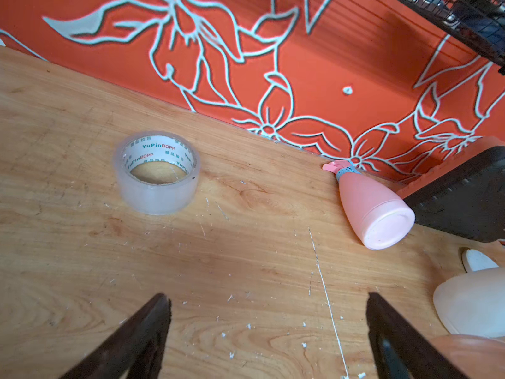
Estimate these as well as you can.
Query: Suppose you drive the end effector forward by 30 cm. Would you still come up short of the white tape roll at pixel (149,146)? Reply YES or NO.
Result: NO
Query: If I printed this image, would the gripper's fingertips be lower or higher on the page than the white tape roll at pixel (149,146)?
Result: lower
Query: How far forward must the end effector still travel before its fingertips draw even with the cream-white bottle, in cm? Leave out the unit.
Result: 11
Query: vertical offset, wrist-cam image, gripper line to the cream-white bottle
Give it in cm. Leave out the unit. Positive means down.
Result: +16
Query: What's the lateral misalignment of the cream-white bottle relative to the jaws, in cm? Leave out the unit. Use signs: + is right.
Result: +28
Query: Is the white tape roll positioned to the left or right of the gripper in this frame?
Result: left
